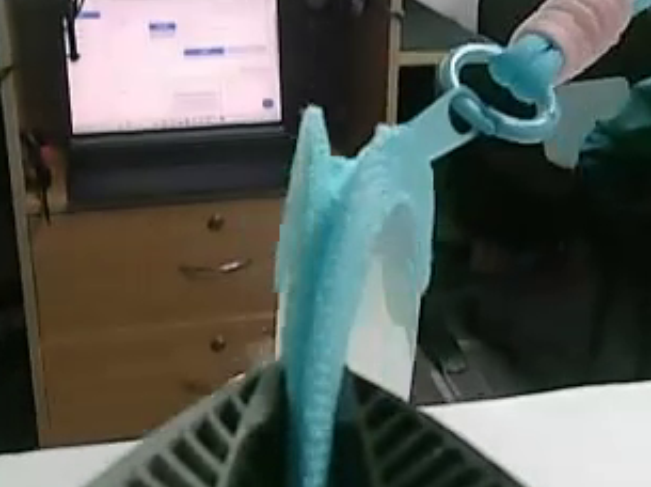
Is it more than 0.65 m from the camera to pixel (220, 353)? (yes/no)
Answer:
Yes.
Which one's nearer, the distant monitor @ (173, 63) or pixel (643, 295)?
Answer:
The distant monitor @ (173, 63).
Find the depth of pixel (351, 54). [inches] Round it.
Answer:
58 in.
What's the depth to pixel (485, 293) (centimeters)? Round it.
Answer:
236 cm.
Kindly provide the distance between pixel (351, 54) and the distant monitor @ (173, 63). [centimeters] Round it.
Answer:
28 cm.
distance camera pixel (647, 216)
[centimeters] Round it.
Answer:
174 cm.
